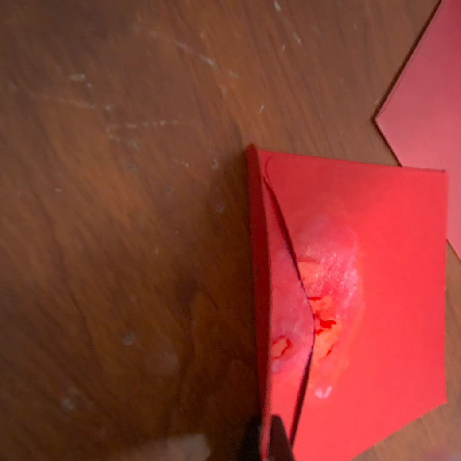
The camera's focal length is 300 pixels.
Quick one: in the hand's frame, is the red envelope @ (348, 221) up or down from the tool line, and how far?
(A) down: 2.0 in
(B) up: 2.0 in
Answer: B
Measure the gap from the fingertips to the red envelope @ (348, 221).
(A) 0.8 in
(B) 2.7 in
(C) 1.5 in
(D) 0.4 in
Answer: B
